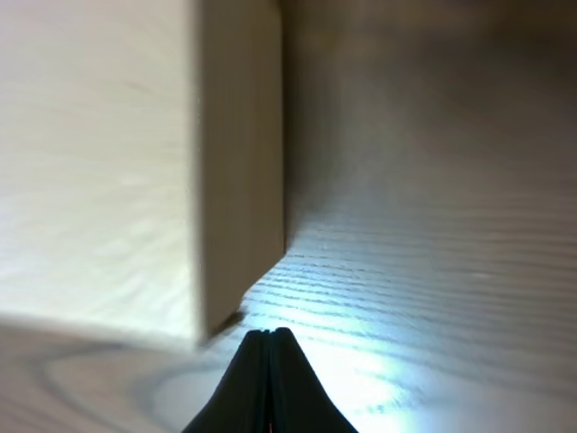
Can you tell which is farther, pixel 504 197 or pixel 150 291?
pixel 504 197

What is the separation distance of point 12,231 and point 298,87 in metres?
0.151

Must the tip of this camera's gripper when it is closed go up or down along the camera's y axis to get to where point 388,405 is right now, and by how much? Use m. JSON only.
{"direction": "down", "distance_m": 0.072}

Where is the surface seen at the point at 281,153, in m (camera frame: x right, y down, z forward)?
(-0.004, -0.035, 0.217)

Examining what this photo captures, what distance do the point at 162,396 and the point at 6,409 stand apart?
156 millimetres

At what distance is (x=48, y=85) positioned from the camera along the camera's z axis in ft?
0.437

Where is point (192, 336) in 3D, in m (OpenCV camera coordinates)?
(-0.032, 0.040, 0.129)

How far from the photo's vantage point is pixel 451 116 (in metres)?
0.194

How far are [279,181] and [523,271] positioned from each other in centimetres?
13.0

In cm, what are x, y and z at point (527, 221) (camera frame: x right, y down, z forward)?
(11.5, 0.3, 19.1)

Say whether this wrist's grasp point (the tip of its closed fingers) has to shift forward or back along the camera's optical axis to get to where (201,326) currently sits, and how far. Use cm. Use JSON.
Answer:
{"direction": "forward", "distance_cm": 3.5}

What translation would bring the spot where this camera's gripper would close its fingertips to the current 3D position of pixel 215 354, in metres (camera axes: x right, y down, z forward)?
(-0.042, 0.054, 0.153)

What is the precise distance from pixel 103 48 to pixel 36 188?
2.22 inches

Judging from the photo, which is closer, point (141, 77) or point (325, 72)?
point (141, 77)

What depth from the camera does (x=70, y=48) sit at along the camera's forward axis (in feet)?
0.426

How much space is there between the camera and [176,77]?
0.122 m

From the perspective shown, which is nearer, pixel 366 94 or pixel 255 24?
pixel 255 24

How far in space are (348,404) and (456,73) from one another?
0.188m

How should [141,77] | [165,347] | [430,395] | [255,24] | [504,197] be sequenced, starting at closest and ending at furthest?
1. [141,77]
2. [255,24]
3. [504,197]
4. [430,395]
5. [165,347]

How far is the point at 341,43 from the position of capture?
0.203 meters

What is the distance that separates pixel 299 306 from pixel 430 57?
14.9 centimetres

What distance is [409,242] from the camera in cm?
20.7

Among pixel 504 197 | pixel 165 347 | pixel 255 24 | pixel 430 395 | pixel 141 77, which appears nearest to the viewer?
pixel 141 77

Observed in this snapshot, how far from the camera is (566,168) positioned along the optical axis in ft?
0.605

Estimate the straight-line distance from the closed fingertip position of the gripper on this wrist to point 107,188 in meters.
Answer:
0.082

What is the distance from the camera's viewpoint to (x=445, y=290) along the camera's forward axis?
20.5cm

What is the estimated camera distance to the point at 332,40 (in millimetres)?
204
